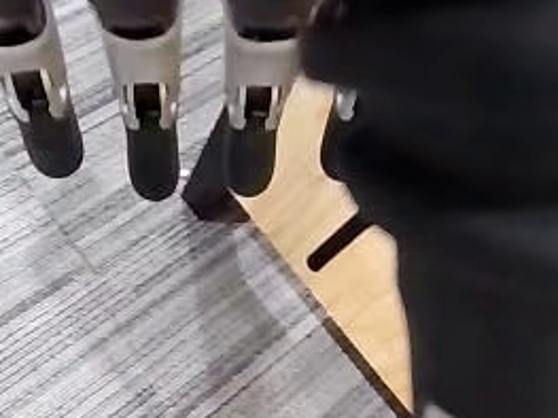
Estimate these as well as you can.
how far away is the spot at pixel (257,317) from the camera in this shot Answer: 64.9 cm
Find the distance between the spot at pixel (115,378) and the camera. Answer: 56.9 cm
whats closer to the camera the spot at pixel (7,285) or the spot at pixel (365,126) Answer: The spot at pixel (365,126)
depth from camera for the spot at pixel (444,274) Answer: 6.5 cm
